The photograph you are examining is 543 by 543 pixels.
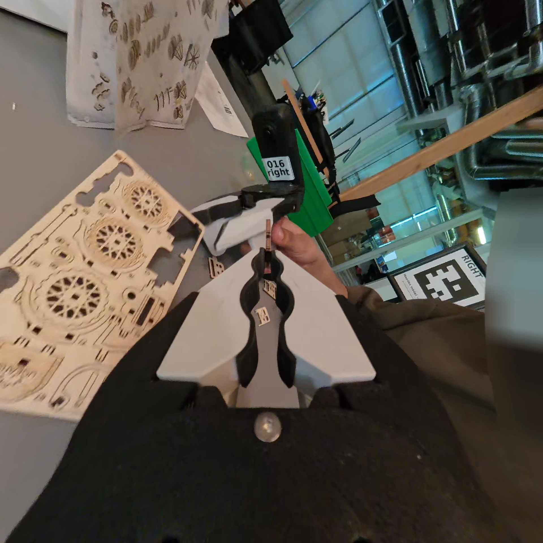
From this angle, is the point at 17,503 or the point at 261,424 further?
the point at 17,503

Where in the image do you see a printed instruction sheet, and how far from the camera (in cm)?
(132, 58), 18.2 cm

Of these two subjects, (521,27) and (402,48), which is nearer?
(521,27)

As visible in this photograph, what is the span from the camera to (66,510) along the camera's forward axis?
0.040m

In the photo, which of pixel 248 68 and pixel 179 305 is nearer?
pixel 179 305

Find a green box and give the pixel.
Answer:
(308, 200)

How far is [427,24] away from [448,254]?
5.162 meters

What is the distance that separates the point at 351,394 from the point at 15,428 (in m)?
0.151

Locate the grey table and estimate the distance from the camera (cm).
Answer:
(35, 141), 15.8 cm

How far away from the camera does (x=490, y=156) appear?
316.1 cm

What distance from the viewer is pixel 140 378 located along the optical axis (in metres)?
0.063

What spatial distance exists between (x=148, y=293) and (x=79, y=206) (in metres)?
0.079

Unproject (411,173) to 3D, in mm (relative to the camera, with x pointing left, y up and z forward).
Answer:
(-1568, 1098, 2559)

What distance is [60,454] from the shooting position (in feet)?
0.373

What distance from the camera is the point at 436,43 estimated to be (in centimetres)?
374.6

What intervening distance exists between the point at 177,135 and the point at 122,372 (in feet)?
1.105

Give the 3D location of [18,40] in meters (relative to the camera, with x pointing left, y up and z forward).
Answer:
(0.194, 0.177, 0.175)

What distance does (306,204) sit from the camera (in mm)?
581

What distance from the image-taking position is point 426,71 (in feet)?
13.082

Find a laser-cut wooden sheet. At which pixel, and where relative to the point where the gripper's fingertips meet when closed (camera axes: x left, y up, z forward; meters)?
(88, 279), offset (0.122, -0.020, -0.001)

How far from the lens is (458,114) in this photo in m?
3.350
